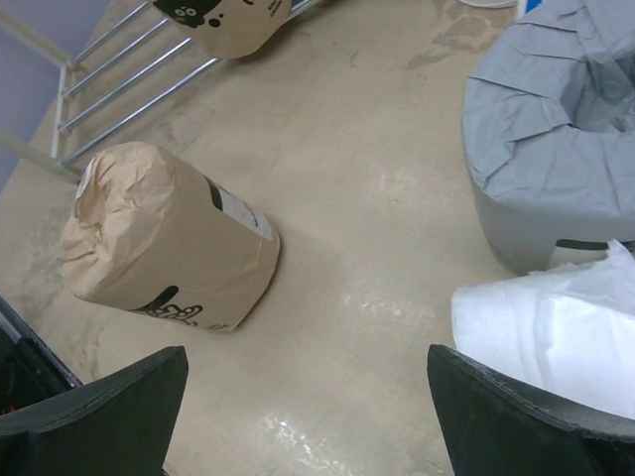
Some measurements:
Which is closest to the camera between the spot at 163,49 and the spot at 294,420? The spot at 294,420 is nearer the lens.
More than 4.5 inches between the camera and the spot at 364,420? Yep
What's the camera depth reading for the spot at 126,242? Approximately 9.0 inches.
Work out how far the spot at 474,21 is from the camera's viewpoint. Approximately 12.9 inches.
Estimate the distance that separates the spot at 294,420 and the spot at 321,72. The distance is about 11.3 inches.
